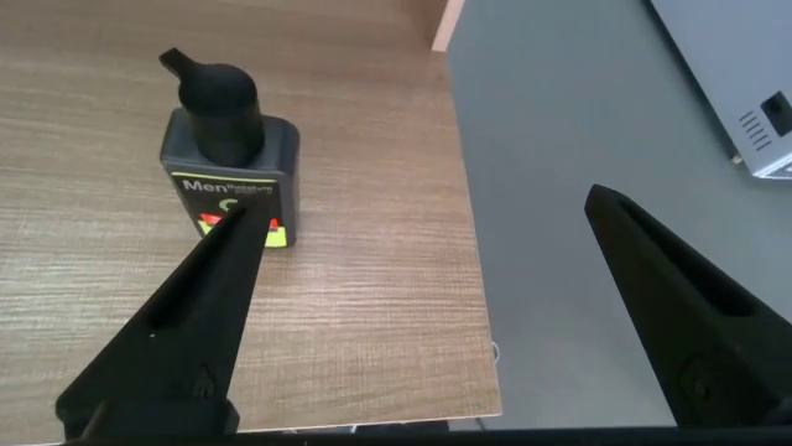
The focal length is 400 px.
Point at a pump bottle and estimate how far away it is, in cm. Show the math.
Position in the image: (229, 156)
Edges: (161, 148), (298, 148)
Span in pixels = 298 − 161 = 137 px
Physical span ≈ 6.2 cm
Distance from the camera = focal length × physical span / span in pixels = 400 × 6.2 / 137 = 18.1 cm
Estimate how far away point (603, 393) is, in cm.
97.3
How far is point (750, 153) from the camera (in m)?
1.341
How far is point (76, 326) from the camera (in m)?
0.240
